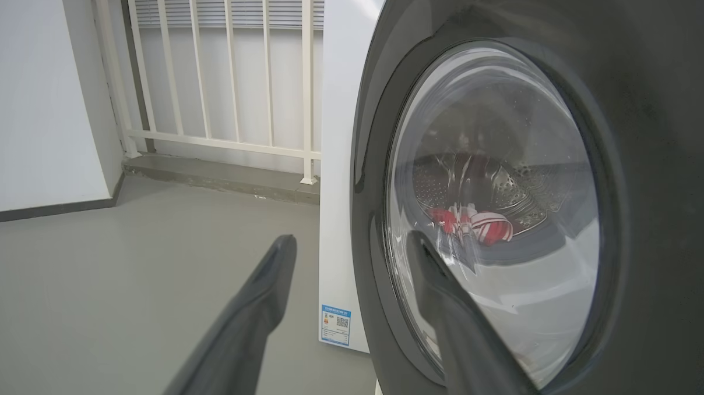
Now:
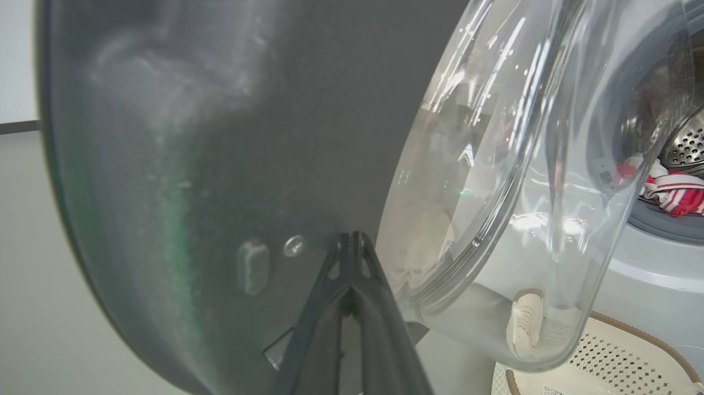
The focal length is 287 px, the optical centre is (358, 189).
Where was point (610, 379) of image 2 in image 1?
out of view
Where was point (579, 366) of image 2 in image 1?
out of view
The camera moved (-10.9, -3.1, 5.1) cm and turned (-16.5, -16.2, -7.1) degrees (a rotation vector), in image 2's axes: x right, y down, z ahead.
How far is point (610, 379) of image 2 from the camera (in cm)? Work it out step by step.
Match in image 1: out of view, so can't triangulate
Depth by eye ≈ 45.6 cm
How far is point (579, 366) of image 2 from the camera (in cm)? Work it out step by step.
Match in image 1: out of view, so can't triangulate
Depth by eye ≈ 47.9 cm
